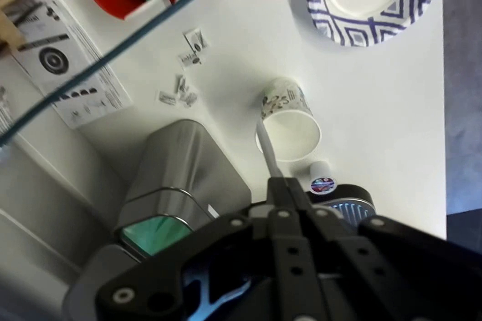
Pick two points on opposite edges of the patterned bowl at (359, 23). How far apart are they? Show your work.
Actual span ≈ 12.0 cm
Edges: (314, 23), (412, 23)
Apparent span = 412 - 314 = 98 px
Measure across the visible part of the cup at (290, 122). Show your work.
Actual span ≈ 12.7 cm
Edges: (275, 79), (303, 158)
Apparent span = √((303 - 275)² + (158 - 79)²) = 84 px
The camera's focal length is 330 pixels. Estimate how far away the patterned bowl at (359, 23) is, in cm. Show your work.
Depth = focal length · actual span / apparent span = 330 · 12.0 / 98 = 40.4 cm
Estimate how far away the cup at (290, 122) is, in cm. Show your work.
Depth = focal length · actual span / apparent span = 330 · 12.7 / 84 = 49.9 cm
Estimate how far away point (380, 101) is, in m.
0.535
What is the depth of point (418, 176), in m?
0.633
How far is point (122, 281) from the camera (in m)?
0.090
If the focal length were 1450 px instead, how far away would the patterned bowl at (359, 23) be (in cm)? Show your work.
Depth = focal length · actual span / apparent span = 1450 · 12.0 / 98 = 177.6 cm
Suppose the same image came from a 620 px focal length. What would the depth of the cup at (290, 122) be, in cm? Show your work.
Depth = focal length · actual span / apparent span = 620 · 12.7 / 84 = 93.7 cm
